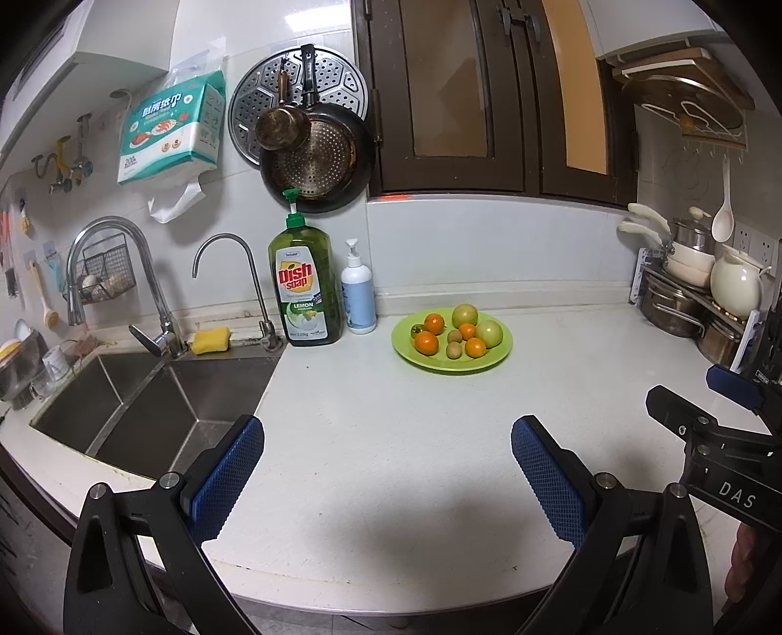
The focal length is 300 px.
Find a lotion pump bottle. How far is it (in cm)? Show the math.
Pixel: (358, 303)
Edge pixels: (352, 238), (362, 334)
Size in the image = sqrt((362 - 352)**2 + (334 - 238)**2) = 97 px
Actual size ~ 18.9 cm
Distance from the camera = focal length * actual size / size in the image = 300 * 18.9 / 97 = 58.5 cm
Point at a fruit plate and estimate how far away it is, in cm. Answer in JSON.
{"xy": [452, 364], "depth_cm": 47.0}
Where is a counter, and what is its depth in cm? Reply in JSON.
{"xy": [391, 440], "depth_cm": 36.3}
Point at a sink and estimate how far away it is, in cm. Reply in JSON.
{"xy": [147, 406], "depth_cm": 49.9}
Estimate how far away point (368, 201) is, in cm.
58.6
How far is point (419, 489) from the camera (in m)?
0.295
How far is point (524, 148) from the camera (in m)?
0.558
